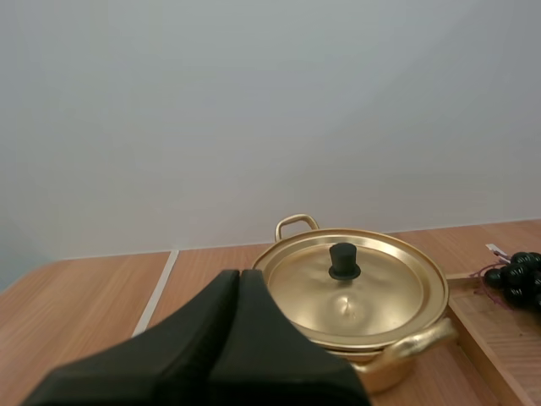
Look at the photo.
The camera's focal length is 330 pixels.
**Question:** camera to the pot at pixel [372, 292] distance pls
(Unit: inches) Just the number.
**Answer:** 10.5

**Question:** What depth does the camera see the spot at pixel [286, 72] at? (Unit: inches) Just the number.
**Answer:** 16.2

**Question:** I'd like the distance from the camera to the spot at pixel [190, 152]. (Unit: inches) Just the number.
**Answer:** 17.8

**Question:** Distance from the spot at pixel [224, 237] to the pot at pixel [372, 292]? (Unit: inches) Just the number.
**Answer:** 11.3

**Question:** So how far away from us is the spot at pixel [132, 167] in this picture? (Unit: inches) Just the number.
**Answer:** 18.0

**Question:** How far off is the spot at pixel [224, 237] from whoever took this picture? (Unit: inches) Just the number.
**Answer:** 19.9

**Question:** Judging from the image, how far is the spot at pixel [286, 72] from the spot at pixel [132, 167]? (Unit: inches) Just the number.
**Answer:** 9.7

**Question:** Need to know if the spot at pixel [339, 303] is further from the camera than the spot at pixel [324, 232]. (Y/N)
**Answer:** N

